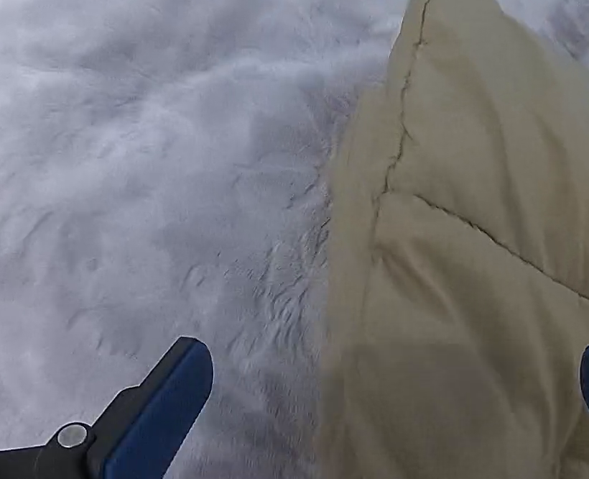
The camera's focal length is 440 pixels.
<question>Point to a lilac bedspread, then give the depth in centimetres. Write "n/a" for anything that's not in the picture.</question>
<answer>103,83, 18.6 cm</answer>
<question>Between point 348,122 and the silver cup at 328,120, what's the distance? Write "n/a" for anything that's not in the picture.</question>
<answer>n/a</answer>
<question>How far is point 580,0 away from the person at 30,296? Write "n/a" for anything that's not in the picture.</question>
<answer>n/a</answer>
